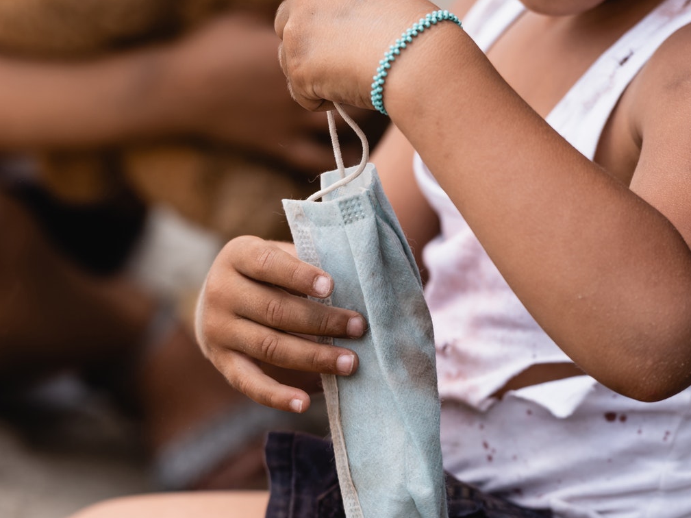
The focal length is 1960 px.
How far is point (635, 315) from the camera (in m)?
0.658
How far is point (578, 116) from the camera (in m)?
0.776
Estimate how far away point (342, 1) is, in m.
0.696
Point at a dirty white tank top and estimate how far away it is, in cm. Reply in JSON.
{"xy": [683, 456], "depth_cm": 78.6}
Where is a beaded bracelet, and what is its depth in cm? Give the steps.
Pixel: (398, 48)
Edges: (370, 103), (438, 9)
Size in pixels = sqrt((438 - 370)^2 + (103 - 9)^2) = 116 px
Actual size ≈ 4.0 cm
Depth = focal length * actual size / size in pixels = 1960 * 4.0 / 116 = 67.6 cm
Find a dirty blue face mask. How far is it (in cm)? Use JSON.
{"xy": [382, 404], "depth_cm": 71.8}
